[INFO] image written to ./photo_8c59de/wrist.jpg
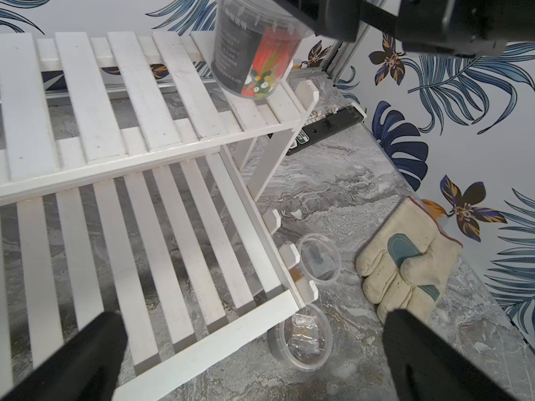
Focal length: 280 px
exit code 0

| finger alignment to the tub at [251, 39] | 0.1 in left / 2.9 in up |
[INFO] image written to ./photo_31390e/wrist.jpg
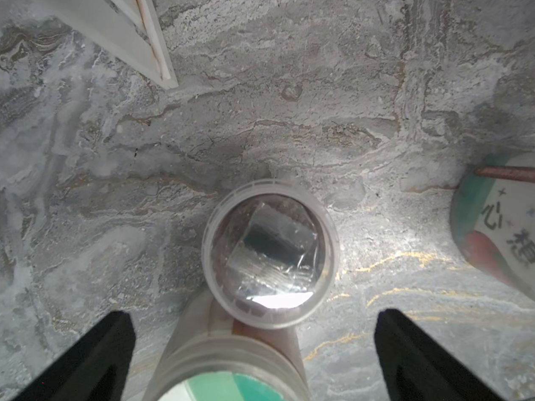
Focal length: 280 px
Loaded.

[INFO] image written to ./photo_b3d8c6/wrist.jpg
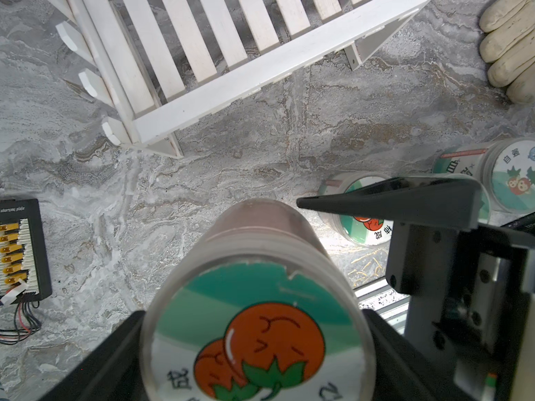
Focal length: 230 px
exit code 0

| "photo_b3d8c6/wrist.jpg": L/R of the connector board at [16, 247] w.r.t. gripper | Left |
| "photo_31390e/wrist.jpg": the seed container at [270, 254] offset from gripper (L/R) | 0.3 in right |
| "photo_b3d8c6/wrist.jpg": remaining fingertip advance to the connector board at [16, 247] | 7.8 in |
